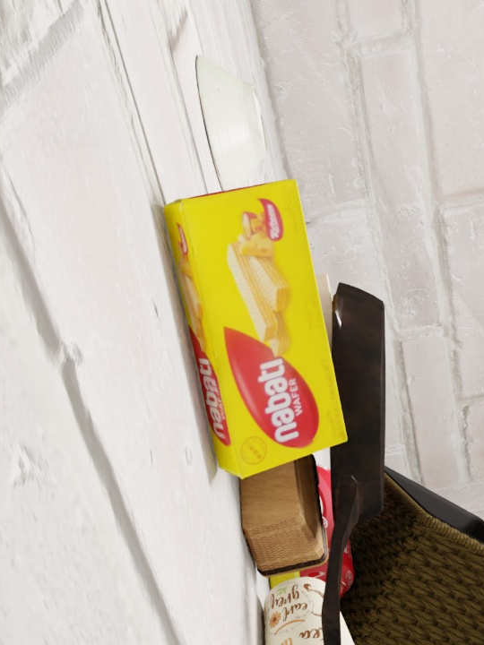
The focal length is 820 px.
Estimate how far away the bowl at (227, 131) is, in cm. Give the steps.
Edge pixels: (204, 57), (231, 189)
Real size ≈ 16.3 cm
Size in pixels = √((231 - 204)² + (189 - 57)²) = 135 px
Depth = focal length · real size / size in pixels = 820 · 16.3 / 135 = 99.0 cm
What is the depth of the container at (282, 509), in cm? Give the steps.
Edge pixels: (275, 467), (289, 572)
Real size ≈ 9.1 cm
Size in pixels = √((289 - 275)² + (572 - 467)²) = 106 px
Depth = focal length · real size / size in pixels = 820 · 9.1 / 106 = 70.4 cm
